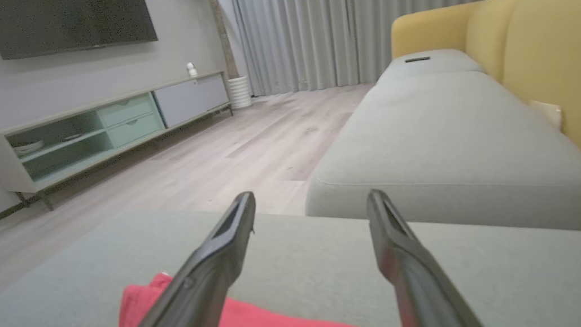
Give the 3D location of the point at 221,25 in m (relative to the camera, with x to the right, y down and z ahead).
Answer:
(-0.809, -1.631, 3.409)

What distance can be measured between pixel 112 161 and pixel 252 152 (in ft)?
4.493

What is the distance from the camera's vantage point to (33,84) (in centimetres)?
191.1

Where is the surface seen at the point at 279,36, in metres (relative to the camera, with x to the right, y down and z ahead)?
(-0.139, -1.692, 3.828)

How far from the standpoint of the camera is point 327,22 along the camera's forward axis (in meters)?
3.523

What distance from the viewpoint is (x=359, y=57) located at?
3544 millimetres

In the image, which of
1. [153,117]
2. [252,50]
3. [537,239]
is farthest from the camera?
[252,50]

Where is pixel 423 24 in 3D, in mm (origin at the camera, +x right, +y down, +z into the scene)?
(1155, -1211, 2390)

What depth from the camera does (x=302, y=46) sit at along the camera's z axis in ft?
12.342

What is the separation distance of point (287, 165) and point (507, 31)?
121.8 cm

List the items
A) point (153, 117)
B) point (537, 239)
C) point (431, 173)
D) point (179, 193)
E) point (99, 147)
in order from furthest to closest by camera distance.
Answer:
1. point (153, 117)
2. point (99, 147)
3. point (179, 193)
4. point (431, 173)
5. point (537, 239)

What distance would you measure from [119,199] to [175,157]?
0.618 m

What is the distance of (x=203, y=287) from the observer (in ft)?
0.233

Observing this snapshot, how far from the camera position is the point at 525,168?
465 millimetres

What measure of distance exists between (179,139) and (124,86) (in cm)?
62.3

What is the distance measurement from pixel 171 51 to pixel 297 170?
223.9 centimetres

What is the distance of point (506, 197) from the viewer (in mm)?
452

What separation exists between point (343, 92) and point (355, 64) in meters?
0.534

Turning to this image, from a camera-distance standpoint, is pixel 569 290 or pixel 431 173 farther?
pixel 431 173

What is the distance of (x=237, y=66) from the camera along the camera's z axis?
3.828 metres

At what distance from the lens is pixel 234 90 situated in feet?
11.292

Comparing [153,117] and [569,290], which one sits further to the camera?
[153,117]
